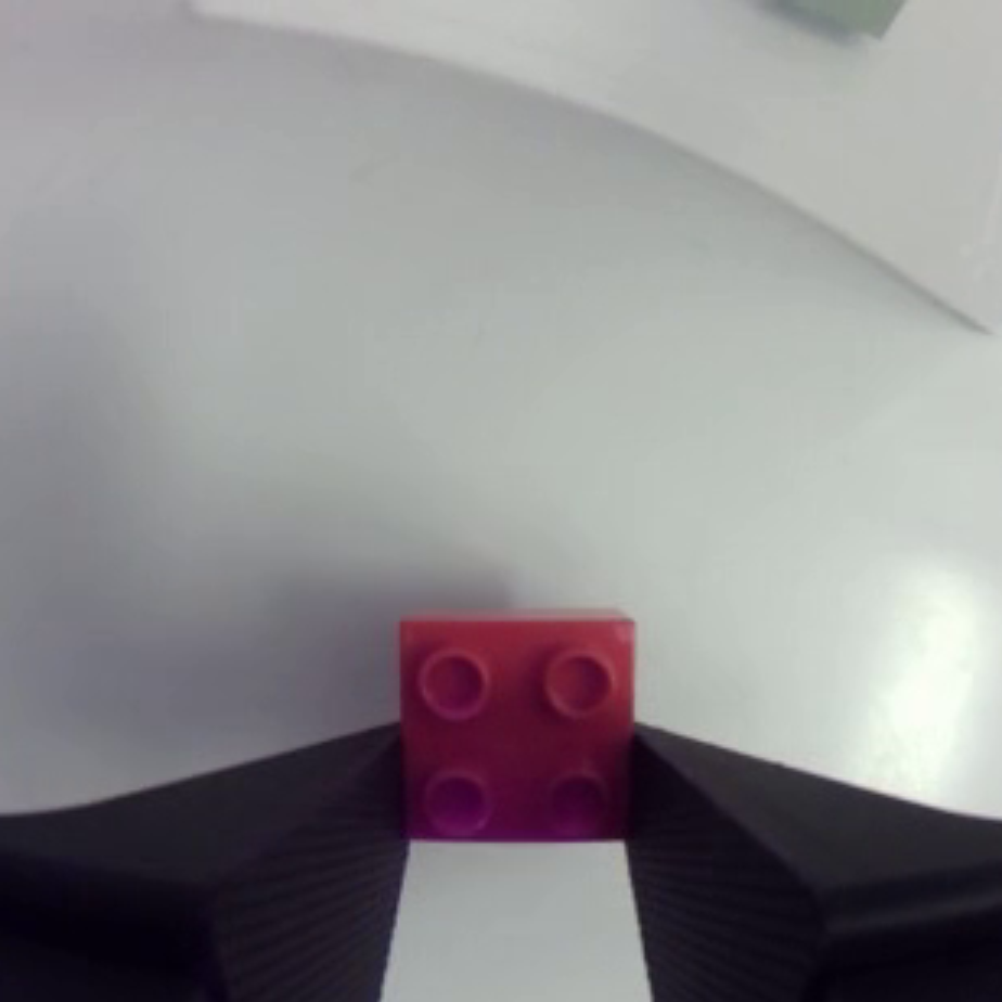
check: width of the red duplo brick < 0.07 m? Yes or no?
=> Yes.
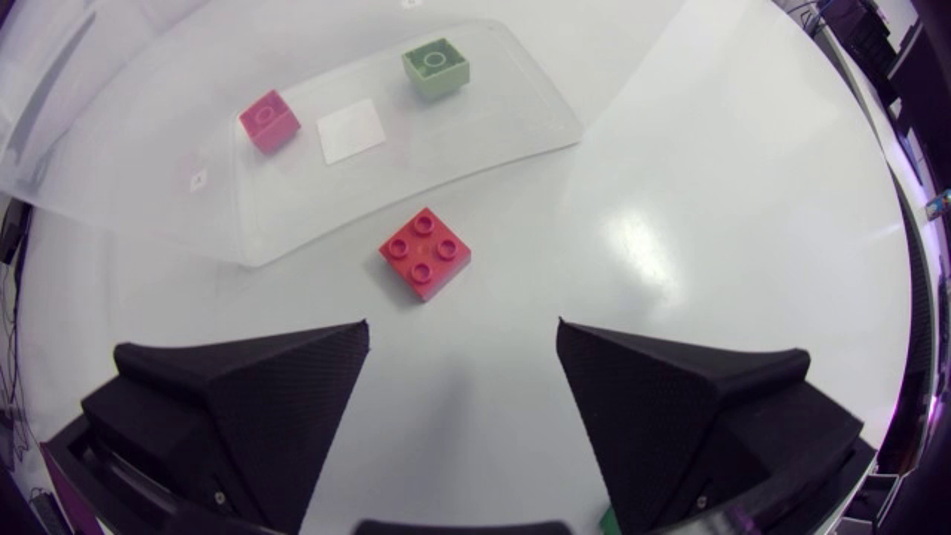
check: width of the red brick at <427, 254> < 0.059 m? Yes or no?
=> Yes.
